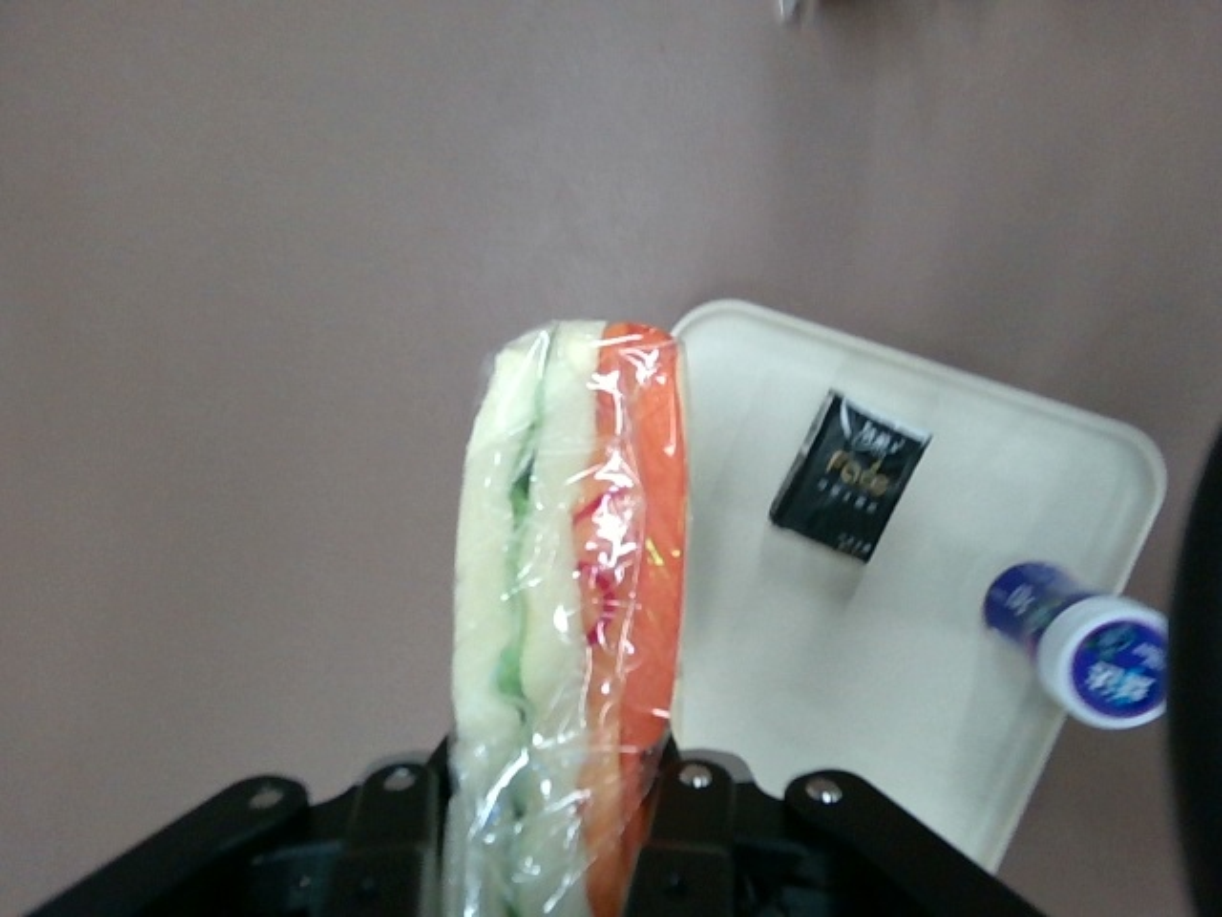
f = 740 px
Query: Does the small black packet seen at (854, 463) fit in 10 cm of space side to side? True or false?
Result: true
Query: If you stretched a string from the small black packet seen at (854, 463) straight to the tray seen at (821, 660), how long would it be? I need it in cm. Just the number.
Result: 11.7
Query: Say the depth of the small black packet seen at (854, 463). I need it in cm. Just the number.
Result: 35.8
